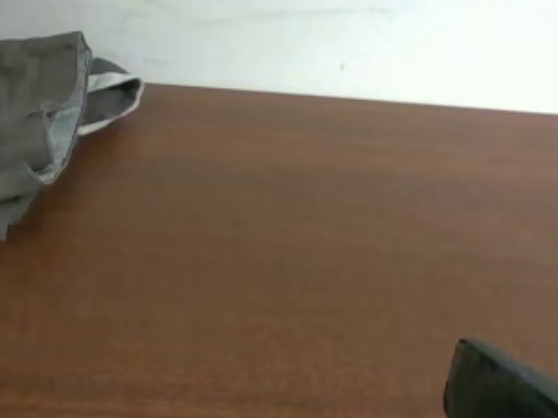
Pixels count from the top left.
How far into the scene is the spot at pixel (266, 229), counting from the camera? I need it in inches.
Roughly 16.9 in from the viewpoint.
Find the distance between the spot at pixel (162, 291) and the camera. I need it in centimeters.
Maybe 35.9 cm.
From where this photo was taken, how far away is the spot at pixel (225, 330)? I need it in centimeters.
I'd estimate 34.3 cm.
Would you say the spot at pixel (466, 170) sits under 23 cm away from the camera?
no
